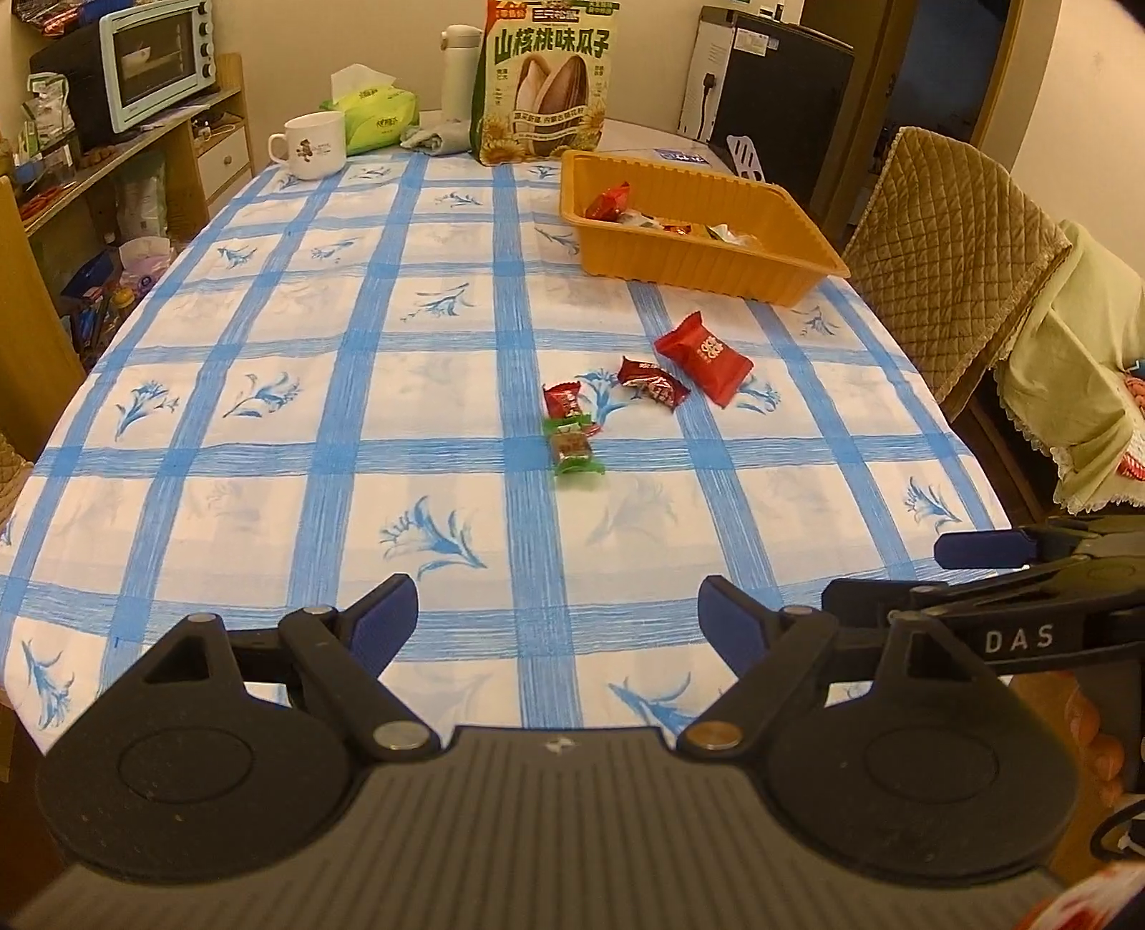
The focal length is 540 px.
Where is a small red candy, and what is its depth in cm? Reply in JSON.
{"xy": [562, 400], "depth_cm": 33.1}
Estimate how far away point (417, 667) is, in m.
0.23
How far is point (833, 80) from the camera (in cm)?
85.3
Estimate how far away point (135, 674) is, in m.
0.06
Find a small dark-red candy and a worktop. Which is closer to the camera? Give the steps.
Small dark-red candy: pixel (651, 382), depth ≈ 36.1 cm
Worktop: pixel (214, 400), depth ≈ 32.7 cm
Comparison: 32.7 < 36.1
Closer: worktop
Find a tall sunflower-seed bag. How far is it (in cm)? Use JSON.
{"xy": [547, 78], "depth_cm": 58.2}
